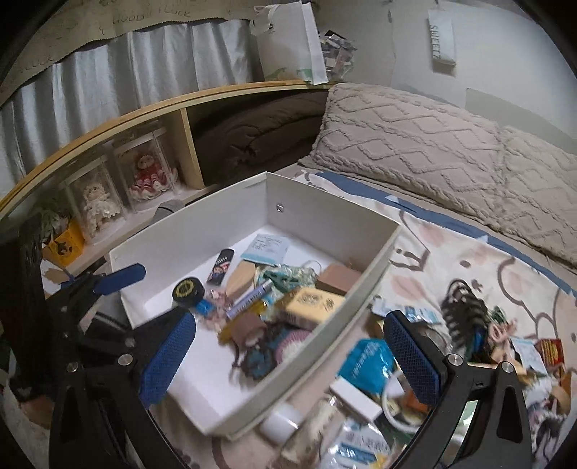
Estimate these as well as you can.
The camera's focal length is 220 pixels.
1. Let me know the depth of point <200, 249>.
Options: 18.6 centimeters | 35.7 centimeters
35.7 centimeters
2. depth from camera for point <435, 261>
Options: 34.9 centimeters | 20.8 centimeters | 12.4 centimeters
34.9 centimeters
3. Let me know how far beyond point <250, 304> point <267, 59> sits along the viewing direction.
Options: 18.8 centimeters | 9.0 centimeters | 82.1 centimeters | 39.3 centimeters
39.3 centimeters
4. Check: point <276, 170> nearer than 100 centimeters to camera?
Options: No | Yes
Yes
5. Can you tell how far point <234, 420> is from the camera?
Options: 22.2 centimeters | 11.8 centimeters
11.8 centimeters
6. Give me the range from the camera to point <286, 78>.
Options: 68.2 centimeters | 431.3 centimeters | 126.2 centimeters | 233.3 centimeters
68.2 centimeters
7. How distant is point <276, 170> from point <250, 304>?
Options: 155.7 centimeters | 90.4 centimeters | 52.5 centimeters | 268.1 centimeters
52.5 centimeters
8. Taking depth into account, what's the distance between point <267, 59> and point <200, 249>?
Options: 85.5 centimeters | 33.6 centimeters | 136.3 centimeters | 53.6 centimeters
85.5 centimeters
